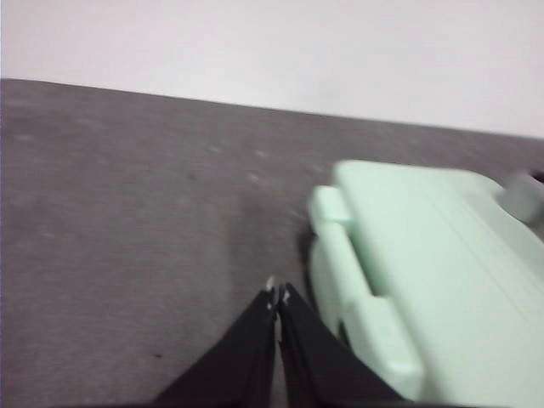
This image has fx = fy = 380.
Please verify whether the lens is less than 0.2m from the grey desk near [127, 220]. no
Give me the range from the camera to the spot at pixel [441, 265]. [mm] approx. 248mm
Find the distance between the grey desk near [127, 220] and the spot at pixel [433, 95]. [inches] approx. 24.2in
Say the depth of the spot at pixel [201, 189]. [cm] approx. 44.5cm
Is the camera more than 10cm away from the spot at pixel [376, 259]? yes
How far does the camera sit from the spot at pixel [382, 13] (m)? approx. 0.647m
